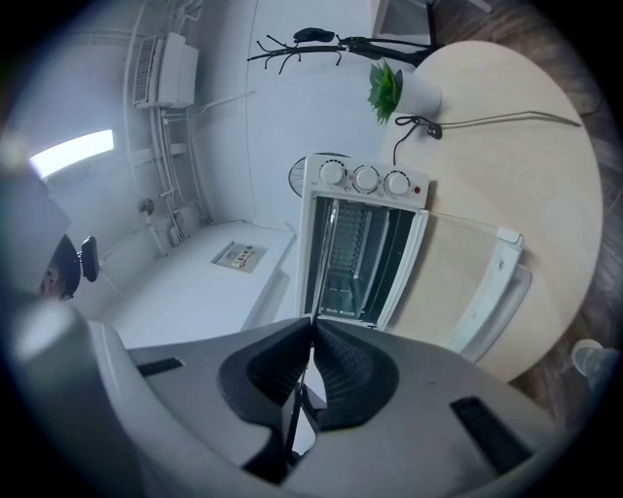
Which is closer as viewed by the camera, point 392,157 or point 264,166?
point 392,157

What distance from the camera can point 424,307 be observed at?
0.753 feet

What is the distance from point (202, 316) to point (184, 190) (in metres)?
1.866

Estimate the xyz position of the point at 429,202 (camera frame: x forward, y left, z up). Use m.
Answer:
(0.264, -0.258, 0.088)

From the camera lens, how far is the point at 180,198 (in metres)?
1.661

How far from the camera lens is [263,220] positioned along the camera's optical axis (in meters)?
2.122

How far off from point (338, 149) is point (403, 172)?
1.518 meters

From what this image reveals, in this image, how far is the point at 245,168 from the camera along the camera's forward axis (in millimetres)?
1740

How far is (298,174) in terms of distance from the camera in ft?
4.259

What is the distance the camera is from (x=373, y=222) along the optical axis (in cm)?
47.6

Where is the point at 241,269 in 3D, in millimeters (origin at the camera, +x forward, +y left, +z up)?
(1463, 742, -287)

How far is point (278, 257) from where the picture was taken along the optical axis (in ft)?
5.310

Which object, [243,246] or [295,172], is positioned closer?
[295,172]

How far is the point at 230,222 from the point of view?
7.400 feet

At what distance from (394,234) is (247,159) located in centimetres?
199.2

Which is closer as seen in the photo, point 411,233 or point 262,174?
point 411,233

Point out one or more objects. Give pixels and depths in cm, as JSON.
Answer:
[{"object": "toaster oven", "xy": [355, 243], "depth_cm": 56.3}]

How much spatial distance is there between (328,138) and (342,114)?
30.3 centimetres
